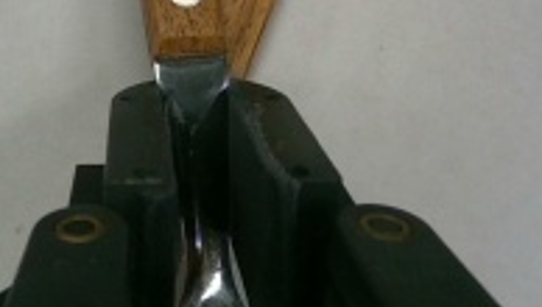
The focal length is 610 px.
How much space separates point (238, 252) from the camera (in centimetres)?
8.9

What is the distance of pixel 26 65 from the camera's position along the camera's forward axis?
0.364 feet

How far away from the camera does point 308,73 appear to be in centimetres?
12.7

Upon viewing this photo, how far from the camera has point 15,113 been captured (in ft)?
0.359

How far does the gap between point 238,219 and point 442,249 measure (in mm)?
29

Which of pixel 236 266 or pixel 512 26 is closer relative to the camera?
pixel 236 266

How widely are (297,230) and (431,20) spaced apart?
0.079m

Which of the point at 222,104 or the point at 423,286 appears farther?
the point at 222,104

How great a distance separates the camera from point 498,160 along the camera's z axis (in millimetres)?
136

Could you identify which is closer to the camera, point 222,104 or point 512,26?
point 222,104

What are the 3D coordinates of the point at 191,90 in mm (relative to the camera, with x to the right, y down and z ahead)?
(-12, -9, 90)

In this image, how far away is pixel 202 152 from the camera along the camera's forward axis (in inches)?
3.57

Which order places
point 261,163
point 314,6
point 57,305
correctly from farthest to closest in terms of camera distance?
1. point 314,6
2. point 261,163
3. point 57,305

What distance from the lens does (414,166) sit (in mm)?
131

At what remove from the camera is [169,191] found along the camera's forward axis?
0.070 m

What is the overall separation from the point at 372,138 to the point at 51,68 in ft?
0.216

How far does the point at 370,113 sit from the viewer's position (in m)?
0.129

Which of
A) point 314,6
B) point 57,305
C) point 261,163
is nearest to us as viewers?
point 57,305

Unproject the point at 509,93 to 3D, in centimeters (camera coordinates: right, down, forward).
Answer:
(4.9, -1.3, 13.9)

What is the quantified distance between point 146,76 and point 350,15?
45 mm

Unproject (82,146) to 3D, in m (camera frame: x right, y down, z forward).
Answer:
(-0.036, -0.001, 0.112)

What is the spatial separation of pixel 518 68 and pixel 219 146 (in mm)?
79
